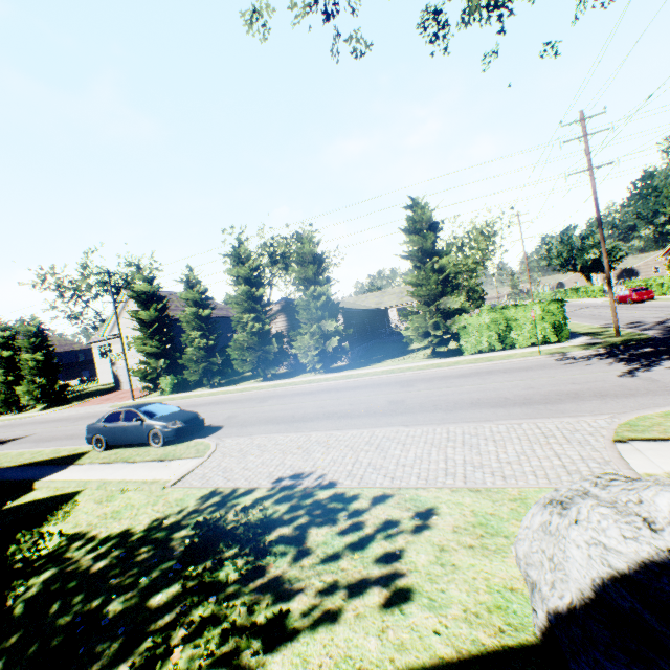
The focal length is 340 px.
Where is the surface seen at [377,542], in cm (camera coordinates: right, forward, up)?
(65, 513, -318)

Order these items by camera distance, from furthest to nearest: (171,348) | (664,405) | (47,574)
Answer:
1. (171,348)
2. (664,405)
3. (47,574)

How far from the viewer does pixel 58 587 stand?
18.3 ft

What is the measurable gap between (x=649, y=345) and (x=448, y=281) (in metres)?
10.5

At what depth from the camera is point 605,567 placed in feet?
9.68

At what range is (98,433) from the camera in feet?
44.3

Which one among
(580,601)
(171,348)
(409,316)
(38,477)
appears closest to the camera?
(580,601)

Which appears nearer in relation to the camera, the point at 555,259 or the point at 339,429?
the point at 339,429

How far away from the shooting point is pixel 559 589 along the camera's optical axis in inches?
123

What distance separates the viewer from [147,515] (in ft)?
24.5

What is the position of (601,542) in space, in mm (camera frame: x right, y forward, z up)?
(2423, 3047, -1890)

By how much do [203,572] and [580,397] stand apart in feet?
34.4

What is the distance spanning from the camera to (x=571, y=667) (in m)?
2.88

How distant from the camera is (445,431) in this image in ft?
29.6

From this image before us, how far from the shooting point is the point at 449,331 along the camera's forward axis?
2138cm

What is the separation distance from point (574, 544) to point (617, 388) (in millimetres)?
9201

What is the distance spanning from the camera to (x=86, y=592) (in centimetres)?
530

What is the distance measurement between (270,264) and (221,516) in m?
50.4

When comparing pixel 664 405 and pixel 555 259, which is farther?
pixel 555 259

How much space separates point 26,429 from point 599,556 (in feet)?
110

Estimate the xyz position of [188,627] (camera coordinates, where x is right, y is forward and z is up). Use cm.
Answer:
(-182, 418, -365)

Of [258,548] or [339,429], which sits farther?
[339,429]

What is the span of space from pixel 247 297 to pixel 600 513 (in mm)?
25666
